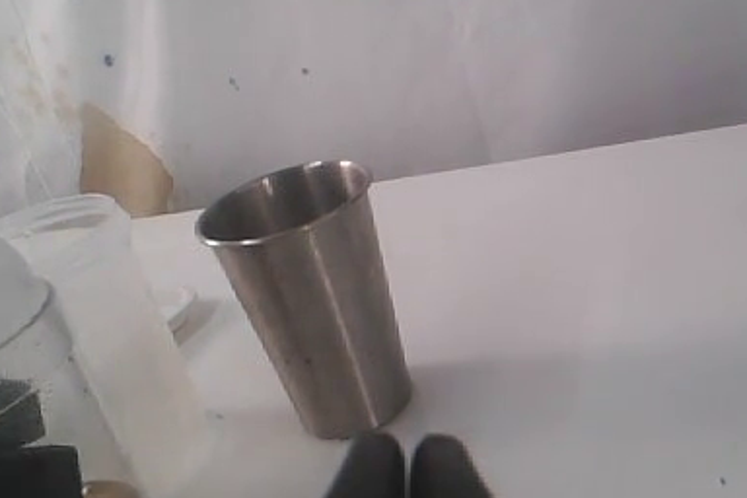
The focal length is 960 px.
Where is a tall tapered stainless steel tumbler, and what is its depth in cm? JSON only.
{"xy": [292, 238], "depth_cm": 41.4}
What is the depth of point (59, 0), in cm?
85.3
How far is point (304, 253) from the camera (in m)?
0.420
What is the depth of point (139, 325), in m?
0.462
